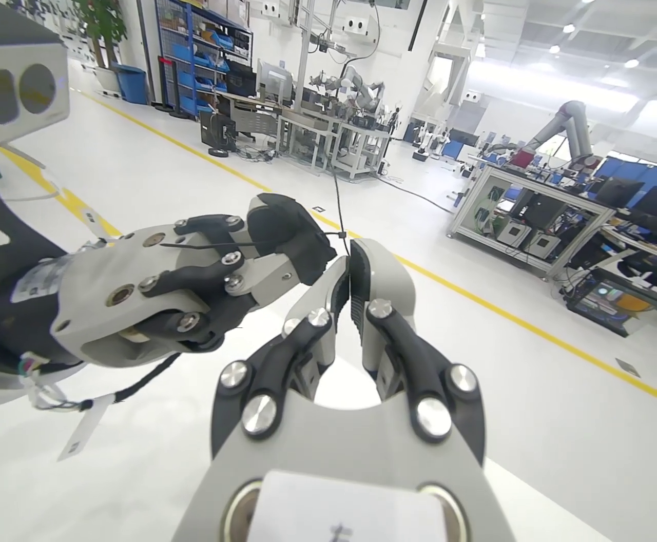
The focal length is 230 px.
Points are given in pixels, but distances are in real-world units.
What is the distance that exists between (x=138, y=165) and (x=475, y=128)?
7838 mm

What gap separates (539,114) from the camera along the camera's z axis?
6.004m

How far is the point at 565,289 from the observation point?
247.4cm

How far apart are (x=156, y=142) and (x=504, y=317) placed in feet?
14.716

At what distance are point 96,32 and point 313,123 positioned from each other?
4.303 meters

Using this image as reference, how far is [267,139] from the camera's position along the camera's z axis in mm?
4628

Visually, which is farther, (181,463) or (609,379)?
(609,379)

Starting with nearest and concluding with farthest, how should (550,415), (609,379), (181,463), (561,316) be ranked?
(181,463) < (550,415) < (609,379) < (561,316)

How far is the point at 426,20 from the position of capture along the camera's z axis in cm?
520.3

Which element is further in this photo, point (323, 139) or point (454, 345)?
point (323, 139)

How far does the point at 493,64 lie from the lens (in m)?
6.144

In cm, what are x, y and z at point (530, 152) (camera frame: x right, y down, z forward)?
(205.8, -114.8, 258.4)

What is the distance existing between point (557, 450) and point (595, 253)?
2.287 metres

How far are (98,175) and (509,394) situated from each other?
3548 millimetres

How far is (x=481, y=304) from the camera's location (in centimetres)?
194.9

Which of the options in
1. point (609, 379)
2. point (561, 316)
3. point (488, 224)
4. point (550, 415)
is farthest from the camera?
point (488, 224)

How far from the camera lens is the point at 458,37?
5.771 m

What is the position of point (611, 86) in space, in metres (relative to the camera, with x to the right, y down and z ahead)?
(6.313, -4.022, 5.447)

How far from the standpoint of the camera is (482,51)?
6102mm

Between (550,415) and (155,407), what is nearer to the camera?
(155,407)

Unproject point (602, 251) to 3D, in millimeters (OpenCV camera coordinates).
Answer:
(2656, -22, 2392)

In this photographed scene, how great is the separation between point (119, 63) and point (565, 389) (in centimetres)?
796.8

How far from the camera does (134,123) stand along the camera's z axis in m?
3.401
